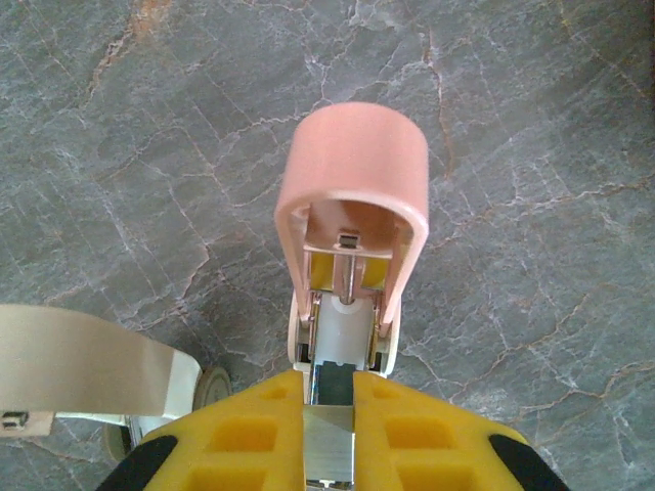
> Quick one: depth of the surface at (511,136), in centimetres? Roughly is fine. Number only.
11
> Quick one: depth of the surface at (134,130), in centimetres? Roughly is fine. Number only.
12
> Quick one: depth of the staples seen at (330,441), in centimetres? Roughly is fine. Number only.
9
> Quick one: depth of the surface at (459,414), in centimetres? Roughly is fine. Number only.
7
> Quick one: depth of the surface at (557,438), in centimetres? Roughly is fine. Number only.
12
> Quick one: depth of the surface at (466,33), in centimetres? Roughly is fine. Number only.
11
